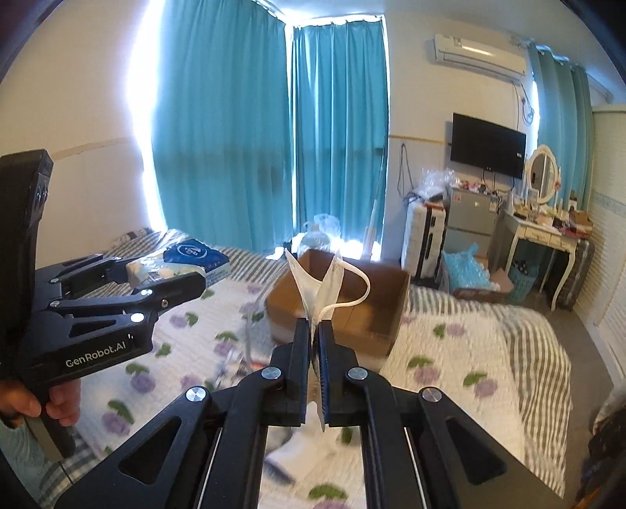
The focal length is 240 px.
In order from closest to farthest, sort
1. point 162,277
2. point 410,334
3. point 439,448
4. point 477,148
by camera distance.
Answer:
point 439,448, point 162,277, point 410,334, point 477,148

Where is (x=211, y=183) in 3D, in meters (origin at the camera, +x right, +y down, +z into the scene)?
(-0.631, -0.496, 1.367)

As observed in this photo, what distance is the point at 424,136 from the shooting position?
169.3 cm

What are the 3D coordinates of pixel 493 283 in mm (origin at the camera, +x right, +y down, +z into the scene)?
(1209, 136, 1282)

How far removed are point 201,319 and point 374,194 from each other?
2.017m

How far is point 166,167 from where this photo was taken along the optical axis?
1.029 metres

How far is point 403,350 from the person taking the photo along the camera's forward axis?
423mm

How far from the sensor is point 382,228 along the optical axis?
2.214 meters

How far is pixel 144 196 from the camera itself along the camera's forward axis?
0.882m

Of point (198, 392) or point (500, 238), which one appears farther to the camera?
point (500, 238)

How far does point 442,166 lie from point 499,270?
975 millimetres

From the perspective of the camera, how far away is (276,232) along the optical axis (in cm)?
220.6

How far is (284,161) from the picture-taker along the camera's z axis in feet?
6.897

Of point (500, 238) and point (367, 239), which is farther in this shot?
point (367, 239)

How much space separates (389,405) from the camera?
6.2cm

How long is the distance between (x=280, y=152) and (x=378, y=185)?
3.117 feet

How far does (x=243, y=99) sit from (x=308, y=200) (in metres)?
1.210
